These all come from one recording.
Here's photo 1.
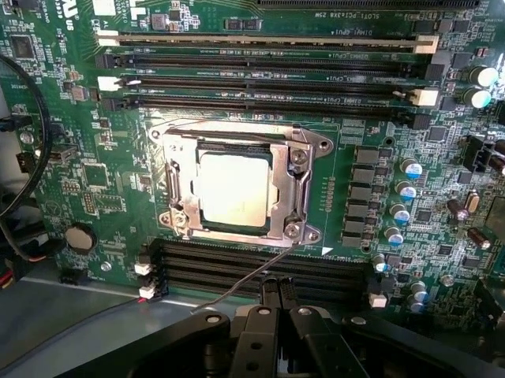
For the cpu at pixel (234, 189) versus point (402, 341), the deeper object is the cpu at pixel (234, 189).
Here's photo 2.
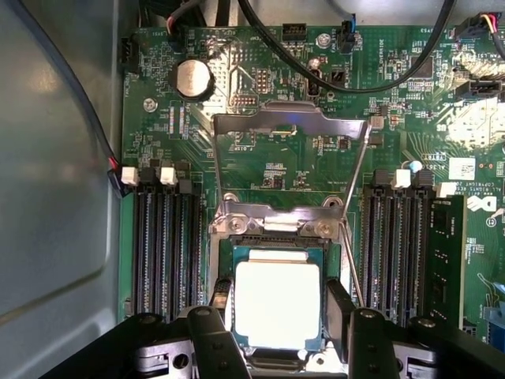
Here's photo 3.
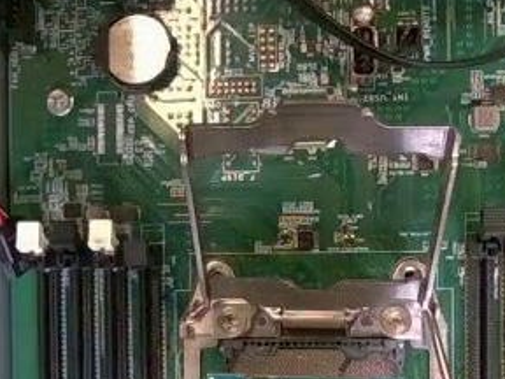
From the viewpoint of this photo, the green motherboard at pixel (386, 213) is 19.8 cm away.
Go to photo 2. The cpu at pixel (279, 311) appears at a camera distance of 14.6 cm.
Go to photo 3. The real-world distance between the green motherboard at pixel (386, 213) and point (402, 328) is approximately 3.3 cm.
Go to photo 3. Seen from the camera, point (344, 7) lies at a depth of 20.4 cm.
